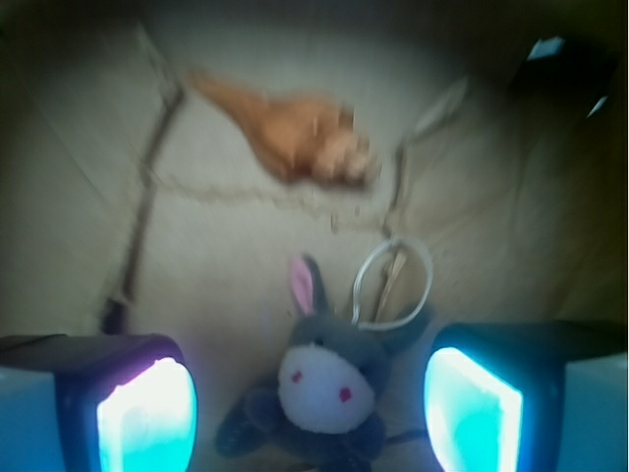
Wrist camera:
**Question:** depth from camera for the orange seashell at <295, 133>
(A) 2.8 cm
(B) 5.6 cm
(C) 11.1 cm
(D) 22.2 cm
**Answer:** C

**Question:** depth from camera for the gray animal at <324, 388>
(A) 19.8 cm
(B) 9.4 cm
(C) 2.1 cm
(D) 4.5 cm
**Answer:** B

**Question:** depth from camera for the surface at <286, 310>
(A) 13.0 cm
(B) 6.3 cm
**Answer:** A

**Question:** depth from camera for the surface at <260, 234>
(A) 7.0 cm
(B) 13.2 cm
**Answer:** B

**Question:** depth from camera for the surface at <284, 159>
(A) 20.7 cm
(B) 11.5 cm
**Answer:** B

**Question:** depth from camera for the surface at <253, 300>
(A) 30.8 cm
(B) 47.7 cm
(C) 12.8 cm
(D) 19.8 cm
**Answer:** C

